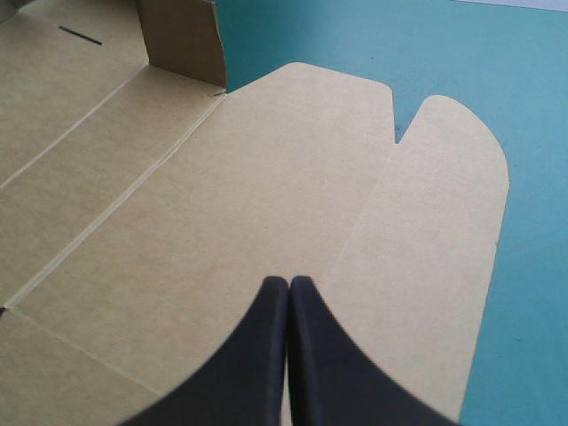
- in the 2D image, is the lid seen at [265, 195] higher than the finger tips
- Yes.
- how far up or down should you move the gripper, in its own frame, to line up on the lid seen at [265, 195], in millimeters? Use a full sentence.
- The gripper's vertical error to the lid seen at [265, 195], expressed in its own frame, is 61 mm down.
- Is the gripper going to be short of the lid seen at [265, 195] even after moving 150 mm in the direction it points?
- Yes.
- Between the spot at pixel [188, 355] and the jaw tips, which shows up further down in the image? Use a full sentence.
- The spot at pixel [188, 355] is further down in the image.
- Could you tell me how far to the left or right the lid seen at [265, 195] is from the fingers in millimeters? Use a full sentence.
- The horizontal offset in the image from the tool tip to the lid seen at [265, 195] is 17 mm left.
